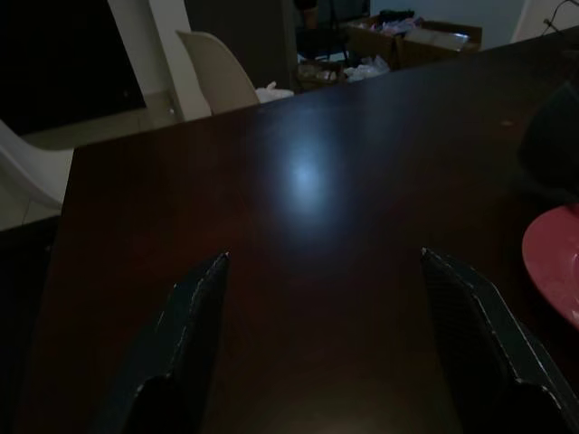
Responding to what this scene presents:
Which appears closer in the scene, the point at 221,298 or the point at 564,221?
the point at 221,298

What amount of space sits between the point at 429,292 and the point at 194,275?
0.208 feet

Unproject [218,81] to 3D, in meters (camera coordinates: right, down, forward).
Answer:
(-0.234, -0.431, 1.174)

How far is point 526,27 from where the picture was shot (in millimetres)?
1016

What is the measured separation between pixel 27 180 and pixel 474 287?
1052 millimetres

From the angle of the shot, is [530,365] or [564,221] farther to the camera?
[564,221]

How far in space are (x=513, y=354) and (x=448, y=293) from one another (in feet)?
0.077

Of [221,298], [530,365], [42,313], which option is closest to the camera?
[530,365]

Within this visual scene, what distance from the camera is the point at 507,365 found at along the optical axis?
67 millimetres

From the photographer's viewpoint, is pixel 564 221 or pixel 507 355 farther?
pixel 564 221

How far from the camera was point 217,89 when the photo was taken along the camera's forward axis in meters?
1.207

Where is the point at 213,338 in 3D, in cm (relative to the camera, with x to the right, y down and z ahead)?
(-1.9, 2.9, 8.9)

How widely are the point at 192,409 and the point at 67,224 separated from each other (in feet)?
1.207

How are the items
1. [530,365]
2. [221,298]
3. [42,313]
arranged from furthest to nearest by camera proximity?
[42,313]
[221,298]
[530,365]

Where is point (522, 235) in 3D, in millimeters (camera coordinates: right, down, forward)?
(188, 15, 298)

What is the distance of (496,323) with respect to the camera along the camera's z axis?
0.074m

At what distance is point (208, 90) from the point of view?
1283 millimetres

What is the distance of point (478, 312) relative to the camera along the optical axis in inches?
3.02

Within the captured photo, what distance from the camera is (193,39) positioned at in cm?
110.8

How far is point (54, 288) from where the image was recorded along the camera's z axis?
304 mm

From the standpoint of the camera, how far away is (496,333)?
0.235 ft
